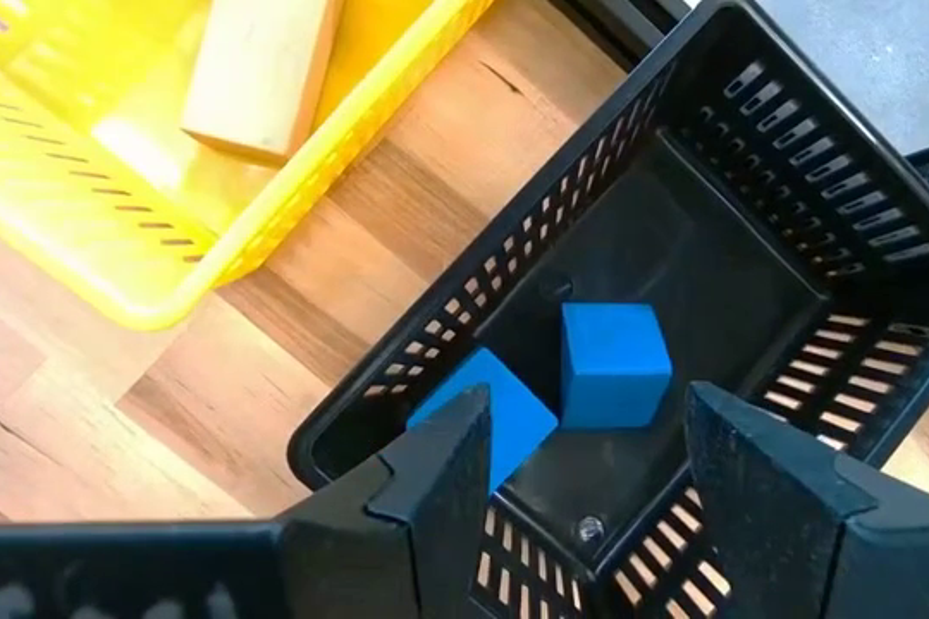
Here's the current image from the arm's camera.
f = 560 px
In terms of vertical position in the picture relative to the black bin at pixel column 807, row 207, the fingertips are further down.
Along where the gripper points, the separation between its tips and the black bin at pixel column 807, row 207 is 8 cm.
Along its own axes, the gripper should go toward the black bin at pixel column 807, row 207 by 7 cm right and 3 cm up.
